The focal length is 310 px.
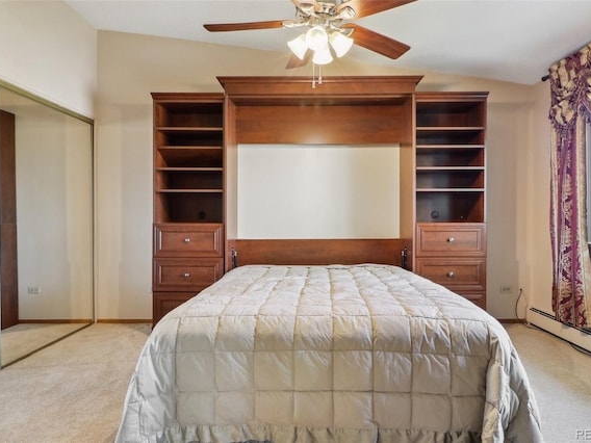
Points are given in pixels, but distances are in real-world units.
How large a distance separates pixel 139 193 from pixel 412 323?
10.3 feet

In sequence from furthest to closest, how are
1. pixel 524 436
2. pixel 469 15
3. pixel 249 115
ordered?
pixel 249 115 > pixel 469 15 > pixel 524 436

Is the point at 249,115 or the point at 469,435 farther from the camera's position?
the point at 249,115

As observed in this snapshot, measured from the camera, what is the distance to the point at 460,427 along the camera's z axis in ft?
4.18

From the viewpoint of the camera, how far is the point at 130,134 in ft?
11.3

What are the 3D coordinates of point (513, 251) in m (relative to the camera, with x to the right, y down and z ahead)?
(2.32, 0.31, 3.21)

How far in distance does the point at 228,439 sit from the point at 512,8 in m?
3.16

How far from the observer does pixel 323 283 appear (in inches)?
82.0

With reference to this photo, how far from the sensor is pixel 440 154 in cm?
317

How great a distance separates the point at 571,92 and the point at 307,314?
288cm

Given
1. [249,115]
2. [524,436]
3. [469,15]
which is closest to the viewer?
[524,436]

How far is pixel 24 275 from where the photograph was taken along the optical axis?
2.81 metres

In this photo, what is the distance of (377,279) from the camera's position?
2.19 meters

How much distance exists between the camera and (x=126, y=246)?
136 inches

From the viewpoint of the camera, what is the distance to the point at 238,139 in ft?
10.5

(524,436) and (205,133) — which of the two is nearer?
(524,436)

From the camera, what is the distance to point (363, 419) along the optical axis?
51.2 inches

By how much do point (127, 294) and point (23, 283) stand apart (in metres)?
0.88

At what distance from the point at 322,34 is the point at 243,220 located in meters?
1.94

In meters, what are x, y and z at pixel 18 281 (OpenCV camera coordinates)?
(-2.32, 0.50, 2.75)

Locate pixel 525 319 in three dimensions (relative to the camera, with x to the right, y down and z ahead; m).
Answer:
(2.42, 1.03, 3.16)

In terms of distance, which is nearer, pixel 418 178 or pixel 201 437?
pixel 201 437

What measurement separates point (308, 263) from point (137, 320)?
6.43 ft
